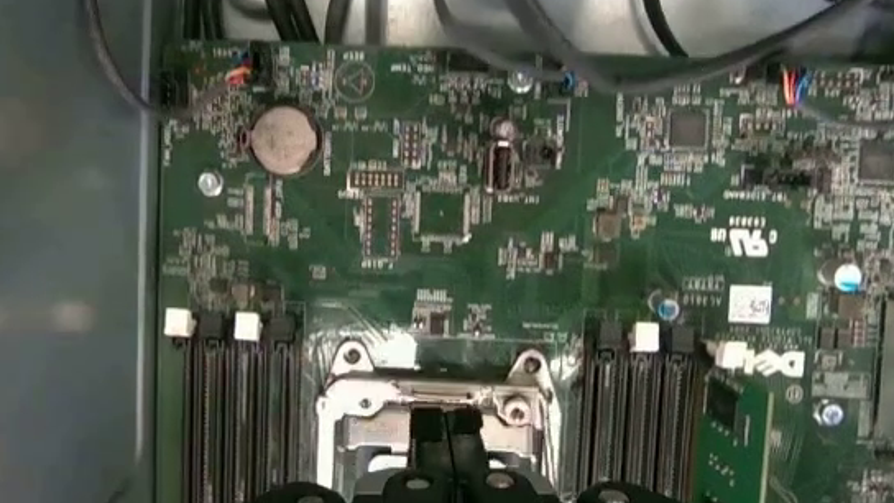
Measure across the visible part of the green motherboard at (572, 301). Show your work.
Real size ≈ 22.5 cm
Opposite edges: (160, 287), (882, 312)
Apparent size = √((882 − 160)² + (312 − 287)²) = 722 px
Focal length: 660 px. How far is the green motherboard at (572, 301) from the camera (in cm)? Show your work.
Depth = focal length × real size / apparent size = 660 × 22.5 / 722 = 20.6 cm
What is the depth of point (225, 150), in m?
0.202
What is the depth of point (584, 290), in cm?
20.1
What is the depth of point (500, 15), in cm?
21.0
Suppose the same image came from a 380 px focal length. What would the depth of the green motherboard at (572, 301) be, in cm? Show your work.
Depth = focal length × real size / apparent size = 380 × 22.5 / 722 = 11.8 cm
